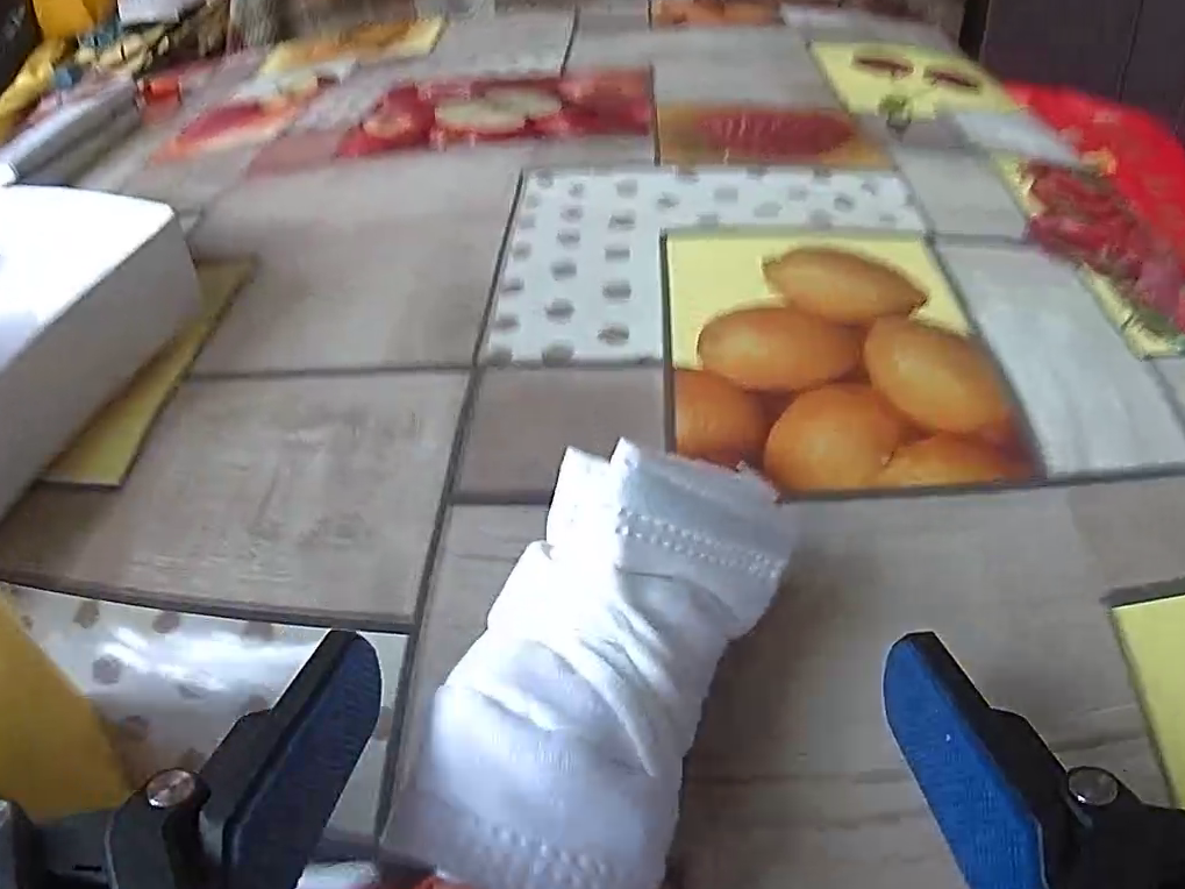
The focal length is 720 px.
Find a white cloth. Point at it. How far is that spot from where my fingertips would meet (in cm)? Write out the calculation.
Where the fingertips would meet: at (637, 641), depth ≈ 12.9 cm
White cloth: at (539, 791), depth ≈ 9.3 cm
Forward = object depth - fingertip depth = 9.3 - 12.9 = -3.6 cm
Right of the fingertips ≈ -1.4 cm
Down from the fingertips ≈ 1.3 cm
Distance = √(forward² + right² + down²) = √((-3.6)² + (-1.4)² + 1.3²) = 4.1 cm
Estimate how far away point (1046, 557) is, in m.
0.150
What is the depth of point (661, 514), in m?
0.115
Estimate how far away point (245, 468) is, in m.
0.178
